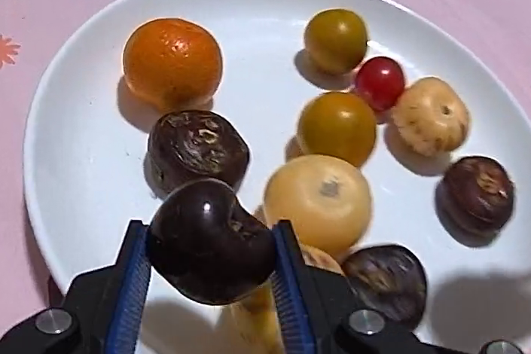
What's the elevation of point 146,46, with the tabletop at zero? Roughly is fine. 5 cm
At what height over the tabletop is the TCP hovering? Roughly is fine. 6 cm
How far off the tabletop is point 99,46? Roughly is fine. 3 cm
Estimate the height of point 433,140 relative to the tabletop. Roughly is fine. 3 cm
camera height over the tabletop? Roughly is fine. 18 cm
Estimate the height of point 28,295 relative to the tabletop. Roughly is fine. 0 cm
